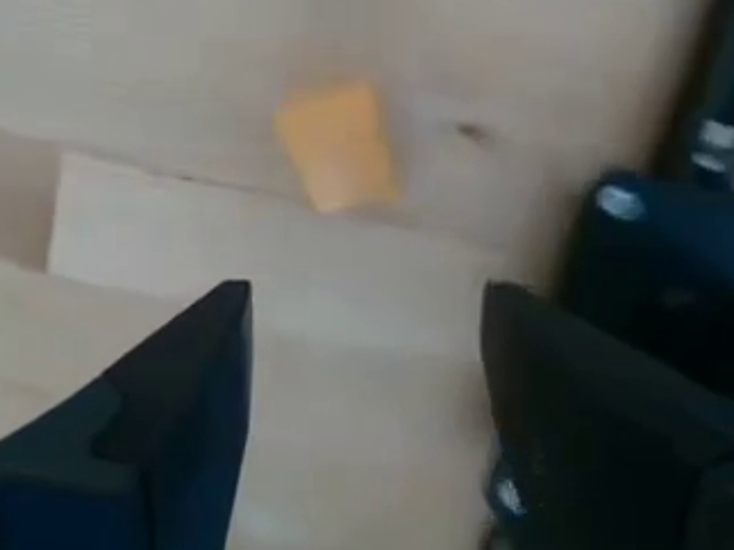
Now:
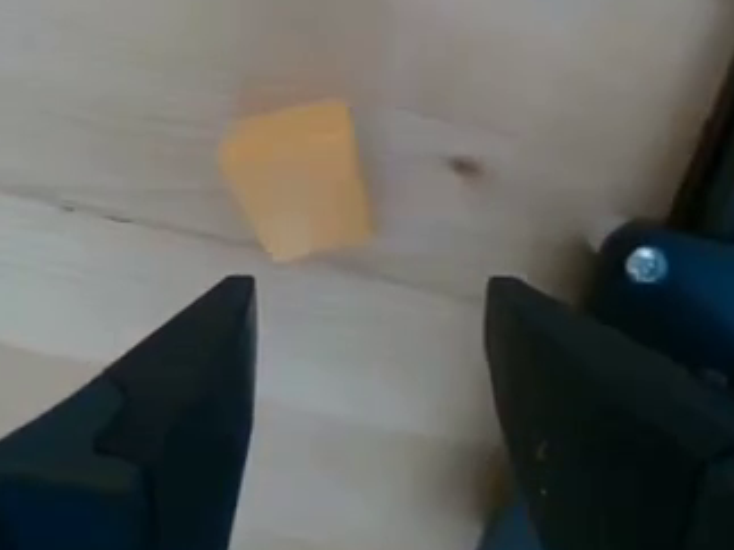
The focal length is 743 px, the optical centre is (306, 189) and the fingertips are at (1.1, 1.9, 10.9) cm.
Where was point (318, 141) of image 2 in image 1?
[349, 114]
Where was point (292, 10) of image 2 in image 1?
[328, 10]
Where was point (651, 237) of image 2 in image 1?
[629, 183]
